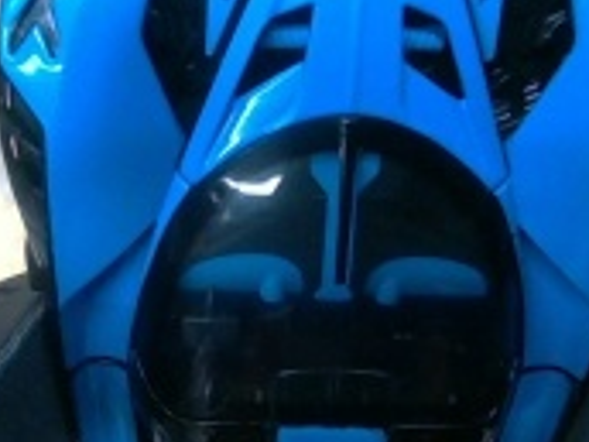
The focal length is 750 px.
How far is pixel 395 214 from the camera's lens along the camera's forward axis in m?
0.069

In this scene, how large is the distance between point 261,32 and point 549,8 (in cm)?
2.5

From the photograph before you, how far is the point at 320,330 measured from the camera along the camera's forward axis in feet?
0.232

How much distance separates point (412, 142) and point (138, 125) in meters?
0.025

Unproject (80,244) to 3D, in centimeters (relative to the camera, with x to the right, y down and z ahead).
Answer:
(-2.1, 0.2, 7.2)

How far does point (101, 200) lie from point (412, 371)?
3.4 centimetres

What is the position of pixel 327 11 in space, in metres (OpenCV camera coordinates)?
(0.003, -0.018, 0.065)

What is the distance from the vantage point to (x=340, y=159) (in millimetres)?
67

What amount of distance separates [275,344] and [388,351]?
0.011m

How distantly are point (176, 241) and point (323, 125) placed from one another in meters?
0.017

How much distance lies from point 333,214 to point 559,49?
2.4 centimetres

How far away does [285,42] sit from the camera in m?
0.066

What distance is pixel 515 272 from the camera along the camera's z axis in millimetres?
73

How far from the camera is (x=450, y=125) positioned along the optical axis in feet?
0.224

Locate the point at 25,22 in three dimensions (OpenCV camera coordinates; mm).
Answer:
(-24, -18, 67)

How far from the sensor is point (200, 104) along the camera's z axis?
0.068m

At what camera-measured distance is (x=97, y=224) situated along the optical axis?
2.80 inches

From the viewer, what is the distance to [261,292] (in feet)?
0.229
